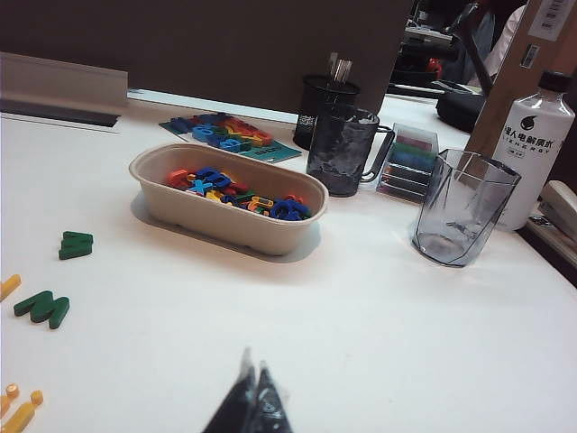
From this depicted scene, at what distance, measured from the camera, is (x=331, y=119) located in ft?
1.563

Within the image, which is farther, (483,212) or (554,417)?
(483,212)

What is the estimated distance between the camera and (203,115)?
0.652 m

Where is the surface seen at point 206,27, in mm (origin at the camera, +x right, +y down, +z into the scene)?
(-134, -287, 630)

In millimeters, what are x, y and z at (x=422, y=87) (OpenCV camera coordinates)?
(358, -354, 1146)

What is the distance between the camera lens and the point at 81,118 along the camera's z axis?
22.40 inches

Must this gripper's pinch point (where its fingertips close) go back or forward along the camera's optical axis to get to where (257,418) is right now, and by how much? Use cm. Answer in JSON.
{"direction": "back", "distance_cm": 1.7}

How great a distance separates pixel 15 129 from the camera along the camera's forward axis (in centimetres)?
50.4

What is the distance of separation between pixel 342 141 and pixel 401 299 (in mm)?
203

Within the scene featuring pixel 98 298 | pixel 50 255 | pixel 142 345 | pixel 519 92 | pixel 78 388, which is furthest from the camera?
pixel 519 92

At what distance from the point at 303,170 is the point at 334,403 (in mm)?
359

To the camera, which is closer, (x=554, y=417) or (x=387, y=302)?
(x=554, y=417)

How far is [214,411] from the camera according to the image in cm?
24.1

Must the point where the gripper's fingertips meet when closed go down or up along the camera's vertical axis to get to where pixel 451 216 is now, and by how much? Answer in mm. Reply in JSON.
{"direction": "up", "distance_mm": 36}

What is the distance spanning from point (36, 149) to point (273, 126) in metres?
0.357

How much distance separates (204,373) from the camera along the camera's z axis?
0.262m

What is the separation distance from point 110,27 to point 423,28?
3.515 meters

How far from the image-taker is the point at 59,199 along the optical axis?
39.5cm

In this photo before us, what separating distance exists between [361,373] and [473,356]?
100 mm

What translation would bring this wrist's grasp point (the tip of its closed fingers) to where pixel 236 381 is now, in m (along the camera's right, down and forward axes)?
(-0.027, 0.068, 0.166)

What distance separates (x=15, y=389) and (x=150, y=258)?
14.0cm

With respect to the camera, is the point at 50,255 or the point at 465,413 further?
the point at 50,255

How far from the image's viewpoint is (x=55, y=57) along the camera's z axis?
24.70 inches

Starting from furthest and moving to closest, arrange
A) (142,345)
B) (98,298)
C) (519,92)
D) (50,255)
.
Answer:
(519,92)
(50,255)
(98,298)
(142,345)

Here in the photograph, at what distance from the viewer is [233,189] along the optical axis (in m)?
0.429

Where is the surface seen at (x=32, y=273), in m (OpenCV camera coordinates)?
(-0.195, 0.044, 0.307)

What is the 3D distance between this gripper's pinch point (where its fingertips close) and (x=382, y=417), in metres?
0.198
